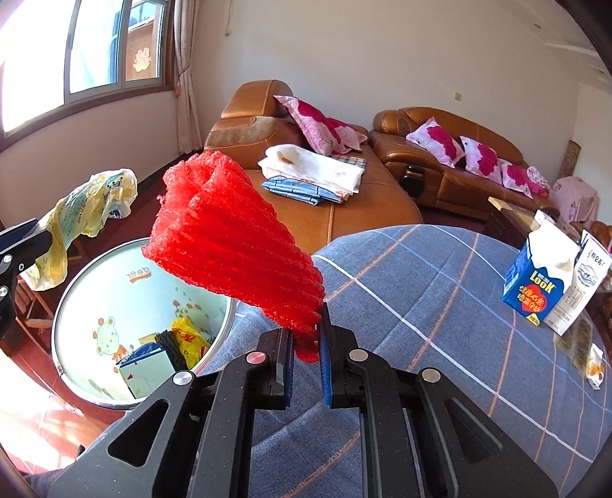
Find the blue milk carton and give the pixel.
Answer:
(537,280)

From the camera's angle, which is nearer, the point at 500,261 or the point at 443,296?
the point at 443,296

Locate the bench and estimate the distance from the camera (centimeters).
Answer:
(421, 288), 21.9 centimeters

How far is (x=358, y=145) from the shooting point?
5.217ft

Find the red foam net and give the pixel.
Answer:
[232,246]

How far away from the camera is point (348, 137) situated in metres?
1.574

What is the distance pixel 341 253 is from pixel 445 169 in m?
1.753

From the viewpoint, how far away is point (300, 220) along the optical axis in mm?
769

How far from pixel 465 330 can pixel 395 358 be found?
0.088 m

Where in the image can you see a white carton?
[580, 284]

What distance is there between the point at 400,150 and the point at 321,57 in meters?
1.351

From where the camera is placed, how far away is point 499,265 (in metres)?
0.262

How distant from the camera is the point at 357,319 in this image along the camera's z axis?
183 millimetres

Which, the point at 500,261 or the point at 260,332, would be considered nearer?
the point at 260,332

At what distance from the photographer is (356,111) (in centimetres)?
213.9

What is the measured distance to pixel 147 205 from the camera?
5.100ft

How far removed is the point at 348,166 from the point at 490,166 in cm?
172.4

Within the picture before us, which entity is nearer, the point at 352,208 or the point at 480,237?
the point at 480,237

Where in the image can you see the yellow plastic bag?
(85, 207)

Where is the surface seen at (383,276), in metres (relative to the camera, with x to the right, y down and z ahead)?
(0.077, 0.027, 0.225)

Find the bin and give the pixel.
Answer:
(143, 284)

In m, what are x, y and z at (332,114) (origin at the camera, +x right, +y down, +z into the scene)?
(0.279, -1.388, 2.175)

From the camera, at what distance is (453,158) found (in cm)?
167.7
